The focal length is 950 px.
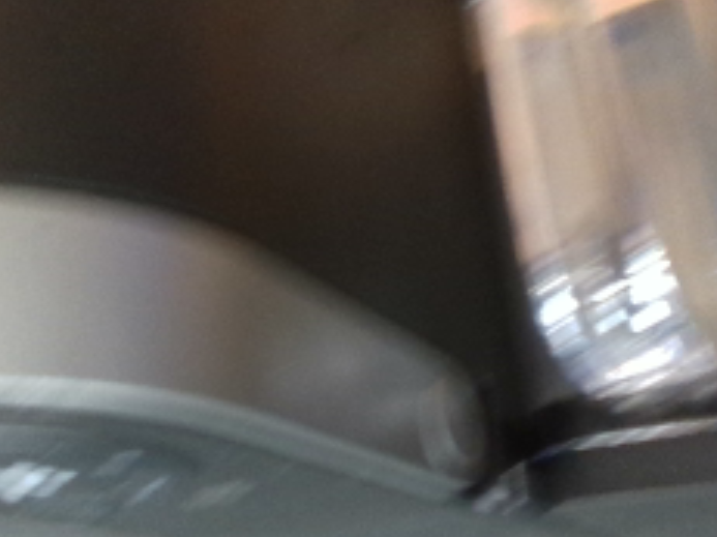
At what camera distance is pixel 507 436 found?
0.838 ft

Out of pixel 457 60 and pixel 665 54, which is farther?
pixel 457 60

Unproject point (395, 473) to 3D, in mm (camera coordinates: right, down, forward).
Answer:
(8, 45, 206)

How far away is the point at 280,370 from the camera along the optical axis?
0.564 feet

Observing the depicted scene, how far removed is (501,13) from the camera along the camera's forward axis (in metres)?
0.260

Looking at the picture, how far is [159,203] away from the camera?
0.523 feet

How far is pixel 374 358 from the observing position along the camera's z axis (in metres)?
0.204

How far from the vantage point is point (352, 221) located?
212 millimetres

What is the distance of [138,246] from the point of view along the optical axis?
15.4 cm

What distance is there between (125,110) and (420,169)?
108mm

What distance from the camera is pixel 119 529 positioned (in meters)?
0.253

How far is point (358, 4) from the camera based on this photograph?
252 millimetres

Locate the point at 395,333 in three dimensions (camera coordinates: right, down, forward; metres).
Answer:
(0.009, 0.015, 0.216)

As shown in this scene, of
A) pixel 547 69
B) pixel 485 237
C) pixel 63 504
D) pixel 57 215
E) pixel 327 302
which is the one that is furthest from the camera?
pixel 485 237

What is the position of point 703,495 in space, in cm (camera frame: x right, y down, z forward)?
(8.6, 5.7, 23.9)

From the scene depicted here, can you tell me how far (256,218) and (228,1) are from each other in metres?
0.048

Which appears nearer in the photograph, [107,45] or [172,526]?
[107,45]

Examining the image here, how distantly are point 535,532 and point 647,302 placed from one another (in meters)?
0.098

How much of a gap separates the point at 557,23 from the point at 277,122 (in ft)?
0.309

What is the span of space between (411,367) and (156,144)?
0.084 meters

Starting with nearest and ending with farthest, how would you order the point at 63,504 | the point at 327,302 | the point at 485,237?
1. the point at 327,302
2. the point at 63,504
3. the point at 485,237

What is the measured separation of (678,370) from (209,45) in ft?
0.455

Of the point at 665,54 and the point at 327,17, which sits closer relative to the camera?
the point at 327,17
